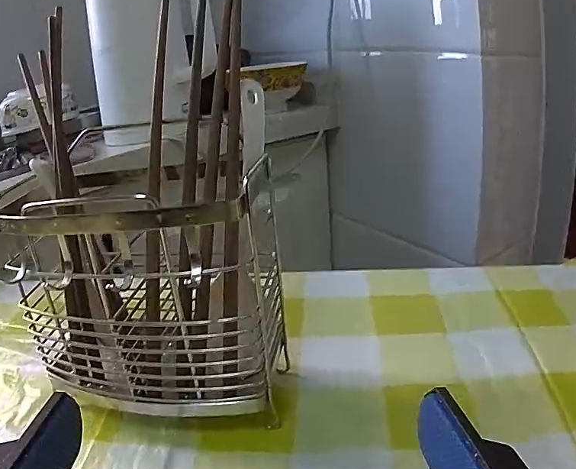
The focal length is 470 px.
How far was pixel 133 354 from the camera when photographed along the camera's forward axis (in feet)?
0.84

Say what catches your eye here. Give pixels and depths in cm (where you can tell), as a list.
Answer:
- green-and-white checked tablecloth (325, 457): 24.4 cm
- steel wire utensil caddy (157, 305)
- white kettle (142, 53): 60.8 cm

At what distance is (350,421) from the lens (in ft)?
0.88

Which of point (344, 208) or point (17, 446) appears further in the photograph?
point (344, 208)

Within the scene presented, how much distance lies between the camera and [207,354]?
0.843 ft

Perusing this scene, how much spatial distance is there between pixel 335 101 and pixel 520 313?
1.759 feet

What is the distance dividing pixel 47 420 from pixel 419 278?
37.6 cm

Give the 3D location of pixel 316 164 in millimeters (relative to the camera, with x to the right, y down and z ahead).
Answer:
(51, -125, 836)

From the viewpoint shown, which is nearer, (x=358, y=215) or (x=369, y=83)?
(x=369, y=83)

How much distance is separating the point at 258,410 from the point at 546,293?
28.8cm

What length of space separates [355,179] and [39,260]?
0.64 meters

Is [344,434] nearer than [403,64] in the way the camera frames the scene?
Yes

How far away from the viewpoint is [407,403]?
0.28 metres

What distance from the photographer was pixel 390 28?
0.65 metres

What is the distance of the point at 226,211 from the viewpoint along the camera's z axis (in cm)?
20.7

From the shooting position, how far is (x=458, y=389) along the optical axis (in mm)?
285

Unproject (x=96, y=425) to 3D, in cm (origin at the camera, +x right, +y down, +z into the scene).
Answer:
(-12.5, 12.5, 27.2)

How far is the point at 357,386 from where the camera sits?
11.78 inches
